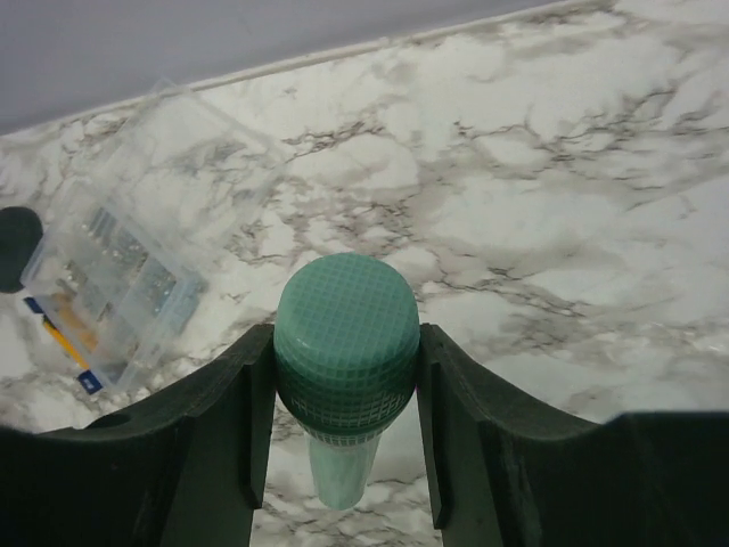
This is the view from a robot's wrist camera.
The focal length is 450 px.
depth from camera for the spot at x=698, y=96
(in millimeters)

Depth: 292 millimeters.

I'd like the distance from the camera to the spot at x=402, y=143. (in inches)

Depth: 14.6 inches.

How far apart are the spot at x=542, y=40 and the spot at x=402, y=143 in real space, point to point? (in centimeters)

Looks like 13.0 centimeters.

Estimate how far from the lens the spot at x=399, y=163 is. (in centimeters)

I'd estimate 37.0 centimeters.

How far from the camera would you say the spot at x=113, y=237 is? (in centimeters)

That's 48.2 centimeters.

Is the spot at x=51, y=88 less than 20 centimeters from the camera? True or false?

False

